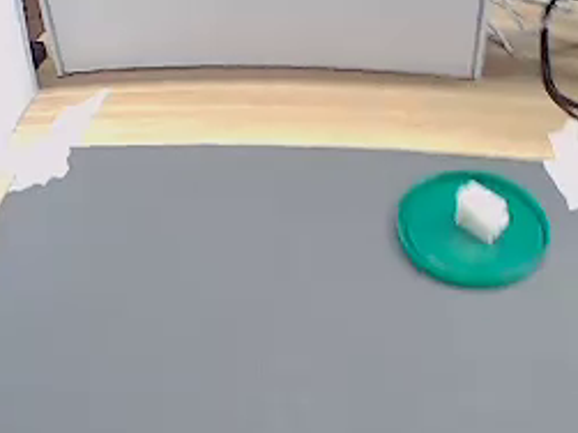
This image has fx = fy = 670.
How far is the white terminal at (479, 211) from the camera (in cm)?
37.0
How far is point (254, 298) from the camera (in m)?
0.329
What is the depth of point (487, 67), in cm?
47.3
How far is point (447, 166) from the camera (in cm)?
39.2
